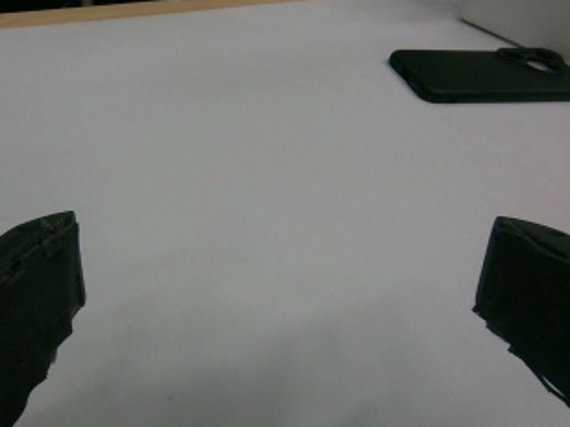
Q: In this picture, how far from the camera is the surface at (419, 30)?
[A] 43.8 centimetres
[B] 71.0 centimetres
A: A
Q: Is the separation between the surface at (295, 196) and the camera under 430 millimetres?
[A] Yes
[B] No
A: A
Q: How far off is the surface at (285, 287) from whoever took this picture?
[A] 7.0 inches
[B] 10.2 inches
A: A
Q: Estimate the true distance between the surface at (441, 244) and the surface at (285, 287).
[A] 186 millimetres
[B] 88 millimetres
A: B
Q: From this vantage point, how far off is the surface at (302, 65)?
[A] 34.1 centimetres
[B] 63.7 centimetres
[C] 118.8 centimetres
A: A
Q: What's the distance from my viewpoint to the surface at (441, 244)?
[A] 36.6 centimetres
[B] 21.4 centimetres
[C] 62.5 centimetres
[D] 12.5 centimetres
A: B
